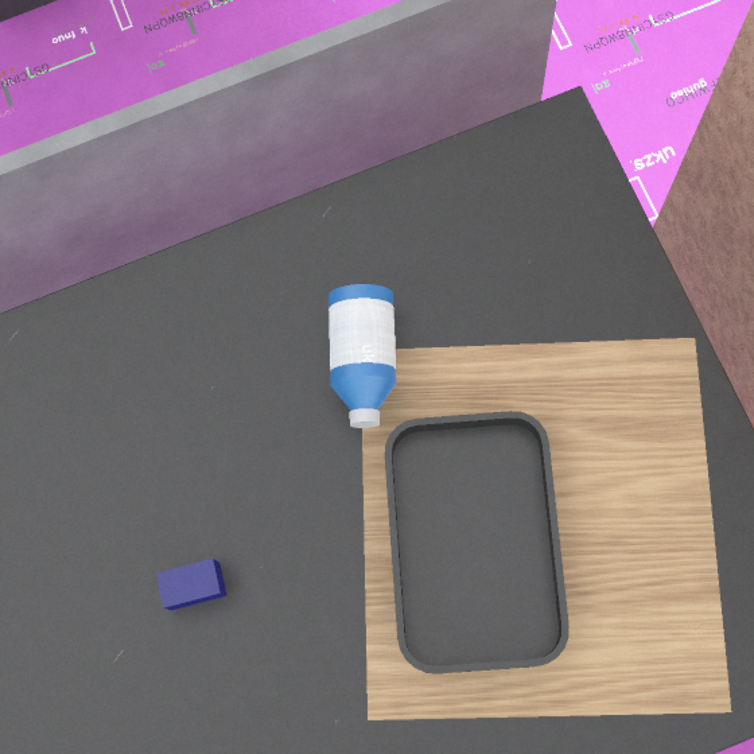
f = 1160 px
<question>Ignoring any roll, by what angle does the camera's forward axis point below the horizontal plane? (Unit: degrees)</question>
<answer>75</answer>
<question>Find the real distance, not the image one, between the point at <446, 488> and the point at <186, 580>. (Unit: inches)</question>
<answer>10.7</answer>
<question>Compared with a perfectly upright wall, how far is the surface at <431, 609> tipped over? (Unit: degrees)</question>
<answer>90</answer>
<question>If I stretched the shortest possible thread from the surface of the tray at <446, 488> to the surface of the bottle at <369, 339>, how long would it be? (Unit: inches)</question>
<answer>0.6</answer>
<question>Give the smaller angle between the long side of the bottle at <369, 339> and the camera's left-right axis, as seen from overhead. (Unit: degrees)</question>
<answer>88</answer>
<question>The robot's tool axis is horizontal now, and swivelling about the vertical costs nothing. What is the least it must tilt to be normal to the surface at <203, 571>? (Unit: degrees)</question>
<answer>90</answer>
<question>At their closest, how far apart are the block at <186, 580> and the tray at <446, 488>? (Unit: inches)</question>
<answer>6.6</answer>
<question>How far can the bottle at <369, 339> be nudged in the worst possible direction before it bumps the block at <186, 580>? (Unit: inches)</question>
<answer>7.3</answer>
